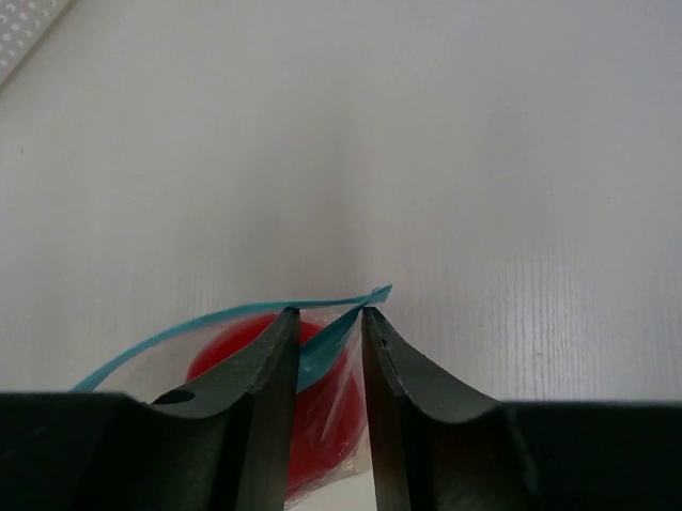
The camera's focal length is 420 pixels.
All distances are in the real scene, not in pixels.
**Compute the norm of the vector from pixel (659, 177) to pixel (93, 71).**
About 17.0in.

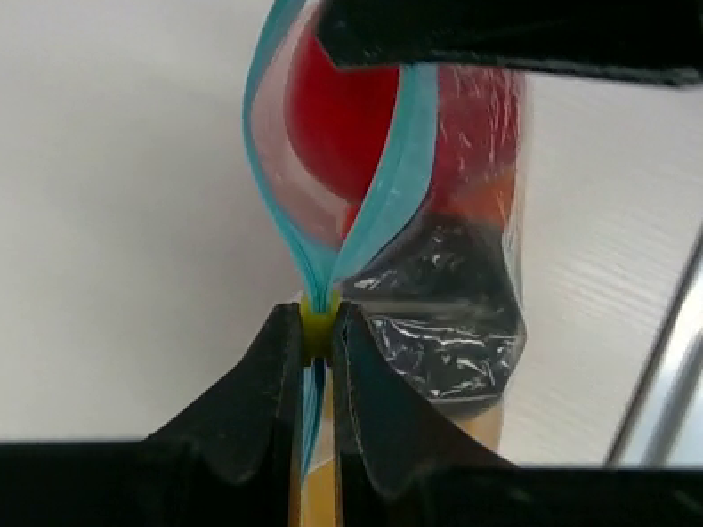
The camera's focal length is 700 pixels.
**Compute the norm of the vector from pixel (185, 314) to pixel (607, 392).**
About 7.7in.

